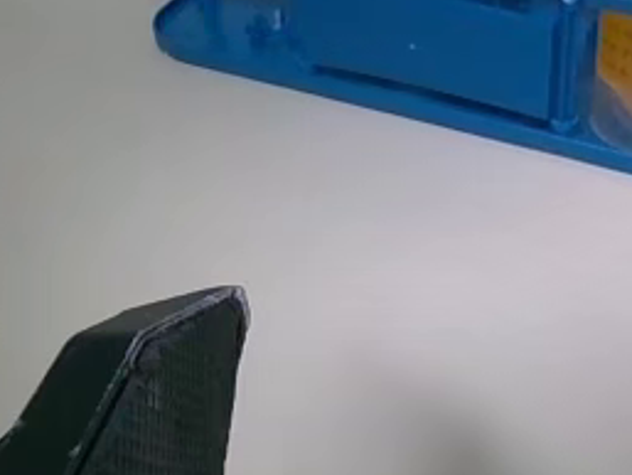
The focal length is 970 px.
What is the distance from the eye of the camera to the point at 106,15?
28.8 cm

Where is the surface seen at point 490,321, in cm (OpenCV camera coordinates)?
(3.4, 1.6, 18.7)

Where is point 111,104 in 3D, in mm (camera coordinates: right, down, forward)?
(-50, -33, 257)

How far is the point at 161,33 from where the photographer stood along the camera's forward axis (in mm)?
269

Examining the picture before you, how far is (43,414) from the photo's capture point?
0.241 feet

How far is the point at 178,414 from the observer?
8.5cm

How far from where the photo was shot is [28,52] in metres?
0.278

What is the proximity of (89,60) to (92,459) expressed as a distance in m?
0.217

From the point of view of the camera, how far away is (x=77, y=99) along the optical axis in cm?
26.0

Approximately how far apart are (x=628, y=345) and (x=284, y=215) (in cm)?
8.1

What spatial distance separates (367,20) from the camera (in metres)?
0.237

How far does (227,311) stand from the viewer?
4.03 inches

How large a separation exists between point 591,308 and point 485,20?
0.240 feet

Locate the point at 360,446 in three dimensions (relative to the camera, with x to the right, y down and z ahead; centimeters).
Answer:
(0.8, 3.6, 16.8)

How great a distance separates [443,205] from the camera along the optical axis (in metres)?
0.216
